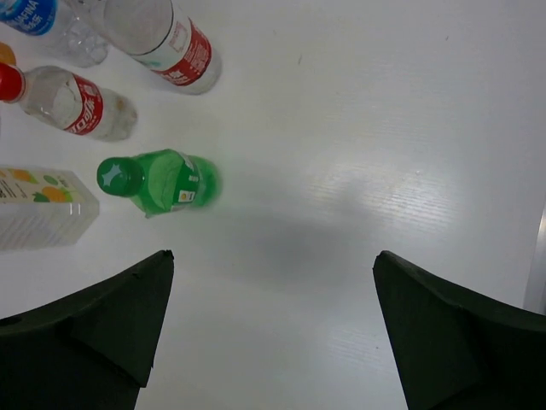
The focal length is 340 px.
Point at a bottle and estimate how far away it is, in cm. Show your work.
Location: (52, 94)
Endpoints: (53, 126), (75, 74)
Size in pixels = sqrt((75 - 53)^2 + (126 - 74)^2) = 56 px
Physical size ≈ 5.6 cm
Distance = focal length * physical size / size in pixels = 340 * 5.6 / 56 = 34.0 cm
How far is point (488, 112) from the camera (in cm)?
33.9
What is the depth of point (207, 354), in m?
0.41
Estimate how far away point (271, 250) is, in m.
0.39
